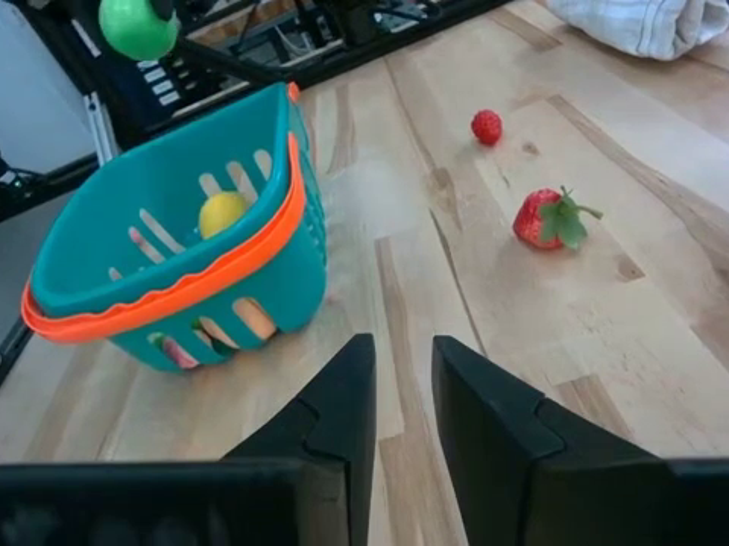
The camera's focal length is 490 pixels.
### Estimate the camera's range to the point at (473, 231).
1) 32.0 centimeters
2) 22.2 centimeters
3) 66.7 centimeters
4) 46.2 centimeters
1)

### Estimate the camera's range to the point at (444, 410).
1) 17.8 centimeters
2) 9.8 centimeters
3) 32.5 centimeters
2)

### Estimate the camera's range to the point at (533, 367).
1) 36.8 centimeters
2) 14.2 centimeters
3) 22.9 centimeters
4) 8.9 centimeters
3)

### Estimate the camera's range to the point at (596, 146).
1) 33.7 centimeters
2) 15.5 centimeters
1)

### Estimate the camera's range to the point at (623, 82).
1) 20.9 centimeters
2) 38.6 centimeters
2)

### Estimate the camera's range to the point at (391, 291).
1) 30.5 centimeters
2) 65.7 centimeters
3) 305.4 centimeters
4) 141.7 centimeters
1)

